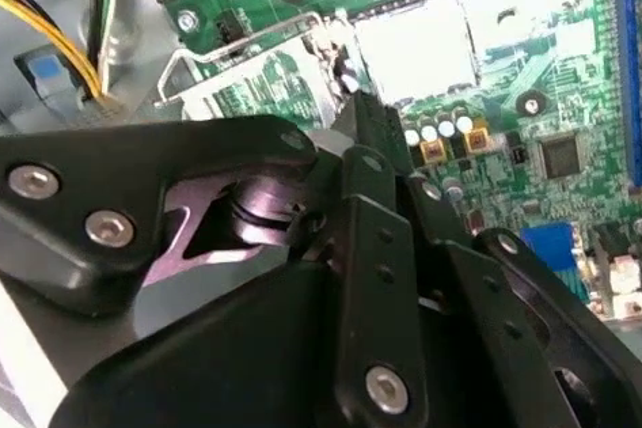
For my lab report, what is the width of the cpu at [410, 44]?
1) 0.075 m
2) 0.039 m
2) 0.039 m
